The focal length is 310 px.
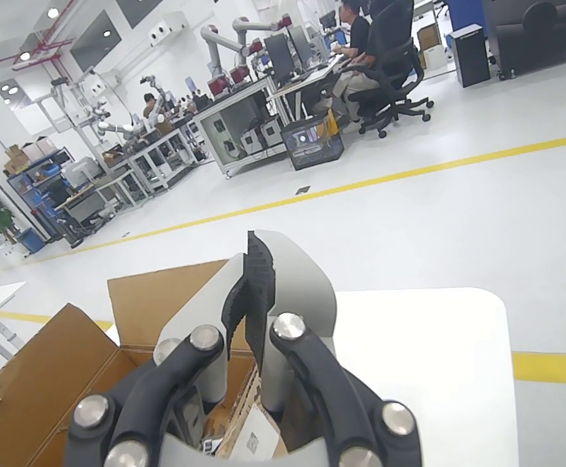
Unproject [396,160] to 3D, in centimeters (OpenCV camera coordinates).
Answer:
(94.6, -61.2, 276.7)

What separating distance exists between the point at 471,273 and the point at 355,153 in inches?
81.21

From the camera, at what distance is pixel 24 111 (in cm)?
579.3

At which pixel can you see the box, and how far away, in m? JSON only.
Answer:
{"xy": [43, 366], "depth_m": 0.401}

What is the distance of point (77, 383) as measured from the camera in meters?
0.43

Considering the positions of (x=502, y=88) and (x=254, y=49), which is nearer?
(x=502, y=88)

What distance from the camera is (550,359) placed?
3.263 feet

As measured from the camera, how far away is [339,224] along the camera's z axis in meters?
2.23

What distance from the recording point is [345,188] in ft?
8.83

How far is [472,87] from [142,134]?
4.67 metres

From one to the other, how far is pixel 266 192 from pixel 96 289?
202.4 centimetres

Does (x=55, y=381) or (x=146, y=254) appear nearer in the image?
(x=55, y=381)

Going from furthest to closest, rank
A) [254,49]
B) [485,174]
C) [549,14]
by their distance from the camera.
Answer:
1. [254,49]
2. [549,14]
3. [485,174]

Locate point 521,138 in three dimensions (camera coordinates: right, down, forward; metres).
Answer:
(1.646, -0.656, 2.259)

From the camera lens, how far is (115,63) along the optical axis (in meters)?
6.23

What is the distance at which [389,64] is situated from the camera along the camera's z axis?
2975 millimetres

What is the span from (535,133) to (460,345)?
247.9 cm

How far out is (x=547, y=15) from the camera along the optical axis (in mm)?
2749
